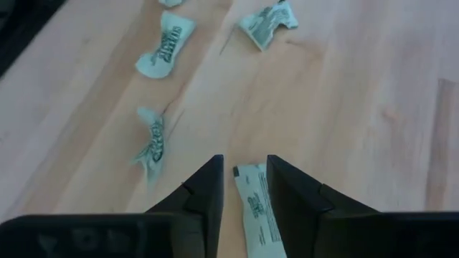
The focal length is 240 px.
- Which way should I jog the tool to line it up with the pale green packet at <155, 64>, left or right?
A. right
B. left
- B. left
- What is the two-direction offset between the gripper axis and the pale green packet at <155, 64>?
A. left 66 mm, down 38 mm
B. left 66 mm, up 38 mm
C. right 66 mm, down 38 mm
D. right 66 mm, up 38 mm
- B. left 66 mm, up 38 mm
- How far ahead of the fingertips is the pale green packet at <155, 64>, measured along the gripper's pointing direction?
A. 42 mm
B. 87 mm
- B. 87 mm
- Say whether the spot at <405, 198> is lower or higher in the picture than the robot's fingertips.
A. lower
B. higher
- A. lower
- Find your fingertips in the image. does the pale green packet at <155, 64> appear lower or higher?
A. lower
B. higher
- B. higher
